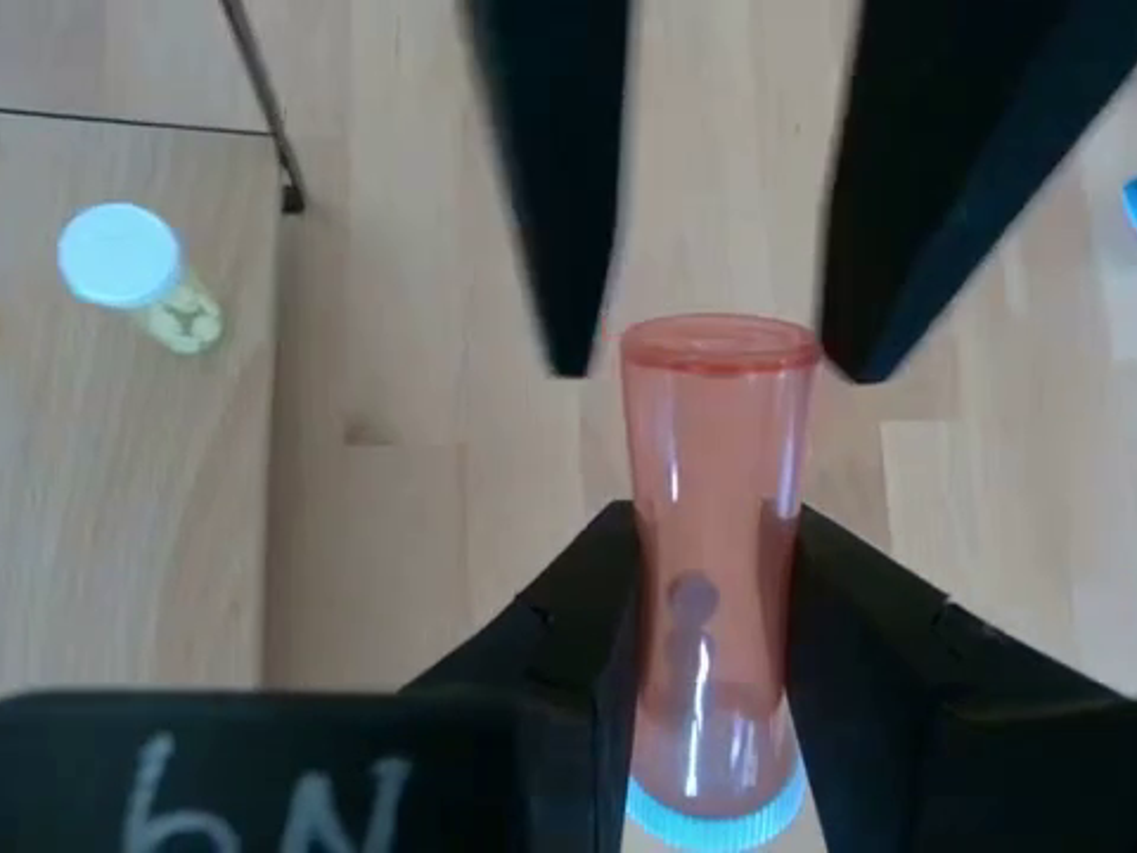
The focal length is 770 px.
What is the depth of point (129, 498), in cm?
23.7
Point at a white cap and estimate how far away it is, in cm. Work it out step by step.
Pixel: (117, 247)
Edges: (120, 202), (120, 306)
Apparent size = 306 − 202 = 104 px
Actual size ≈ 2.7 cm
Depth = focal length × actual size / apparent size = 770 × 2.7 / 104 = 20.0 cm
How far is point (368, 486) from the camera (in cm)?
29.4
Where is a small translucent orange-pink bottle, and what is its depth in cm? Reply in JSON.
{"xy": [716, 368], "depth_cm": 8.8}
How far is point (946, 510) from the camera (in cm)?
34.9
